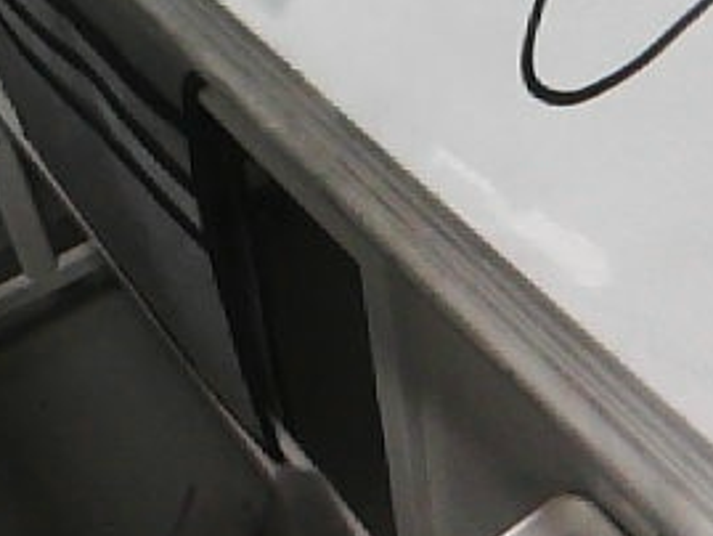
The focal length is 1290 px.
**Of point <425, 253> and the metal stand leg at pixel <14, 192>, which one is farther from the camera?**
The metal stand leg at pixel <14, 192>

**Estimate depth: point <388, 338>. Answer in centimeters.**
Roughly 48.7 centimeters

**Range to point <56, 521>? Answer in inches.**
Roughly 49.7 inches

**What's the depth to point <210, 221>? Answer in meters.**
Roughly 0.616 meters

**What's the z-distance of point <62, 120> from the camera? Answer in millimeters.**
Roughly 763 millimeters

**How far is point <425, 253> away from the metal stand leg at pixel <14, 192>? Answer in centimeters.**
Roughly 100.3 centimeters

